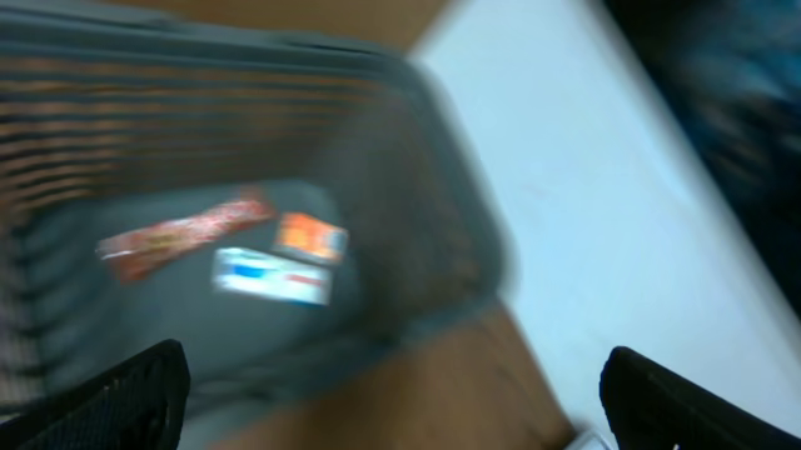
1. the spot where the red packet near <182, 231> is: what camera-relative move (left/right, up/down, forward/back) gets the grey basket near <441, 199> there? [millimetres] A rough figure will do.
307 left, 37 down and 25 forward
2. Someone wants to drag the grey basket near <441, 199> to the orange packet near <311, 235>. Do they drag it right or left in the picture?
left
3. Answer right or left: where is the grey basket near <441, 199> relative to the white-blue packet near <270, 275> in the photo?
right
4. Is the orange packet near <311, 235> skinnier than 100 mm? Return a boolean.
True
5. Which direction in the image, down or up, should the white-blue packet near <270, 275> be moved toward the grey basket near <441, 199>?
up
